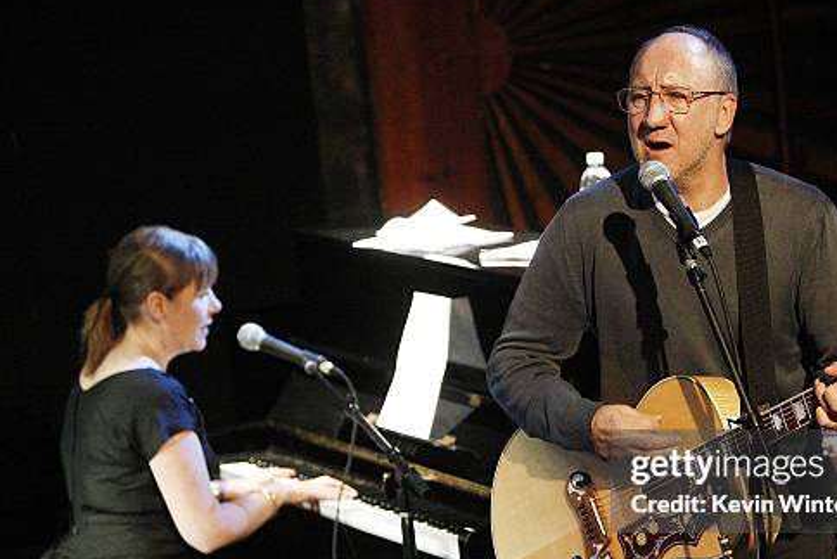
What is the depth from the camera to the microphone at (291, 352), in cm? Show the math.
Edge pixels: (238, 330), (331, 375)
Actual size across the line of sight: about 28.8 cm
Size in pixels = sqrt((331 - 238)^2 + (375 - 330)^2) = 103 px
Focal length: about 3170 px
Depth = focal length * actual size / size in pixels = 3170 * 28.8 / 103 = 886.4 cm
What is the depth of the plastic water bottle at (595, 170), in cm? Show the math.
Edge pixels: (594, 151), (594, 185)
Actual size across the line of sight: about 9.5 cm
Size in pixels = 185 - 151 = 34 px
Depth = focal length * actual size / size in pixels = 3170 * 9.5 / 34 = 885.7 cm
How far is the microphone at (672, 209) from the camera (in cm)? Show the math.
Edge pixels: (645, 162), (705, 257)
Actual size across the line of sight: about 22.1 cm
Size in pixels = sqrt((705 - 645)^2 + (257 - 162)^2) = 112 px
Depth = focal length * actual size / size in pixels = 3170 * 22.1 / 112 = 625.5 cm
